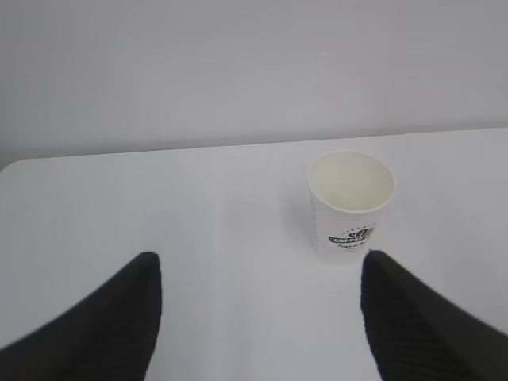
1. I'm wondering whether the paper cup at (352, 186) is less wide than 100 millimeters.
yes
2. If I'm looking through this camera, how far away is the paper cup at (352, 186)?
447 millimeters
